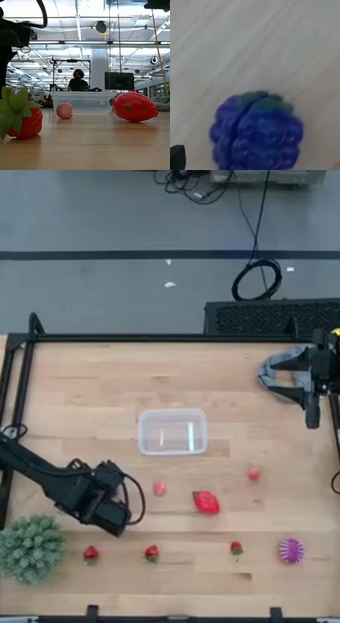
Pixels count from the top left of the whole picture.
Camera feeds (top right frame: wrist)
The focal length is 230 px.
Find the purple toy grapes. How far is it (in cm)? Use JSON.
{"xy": [256, 155], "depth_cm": 10.8}
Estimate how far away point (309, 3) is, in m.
0.14
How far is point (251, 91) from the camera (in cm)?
14.8
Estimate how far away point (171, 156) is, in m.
0.09
